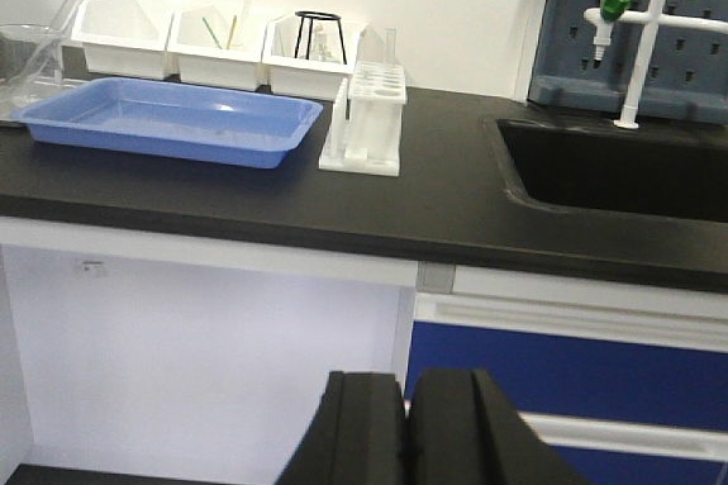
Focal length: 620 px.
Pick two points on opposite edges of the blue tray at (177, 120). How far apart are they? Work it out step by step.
Real span ≈ 32.8 cm
Opposite edges: (35, 103), (302, 136)
Apparent span = √((302 − 35)² + (136 − 103)²) = 269 px
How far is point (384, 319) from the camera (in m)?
1.09
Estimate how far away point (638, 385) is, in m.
0.70
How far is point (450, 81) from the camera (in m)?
1.28
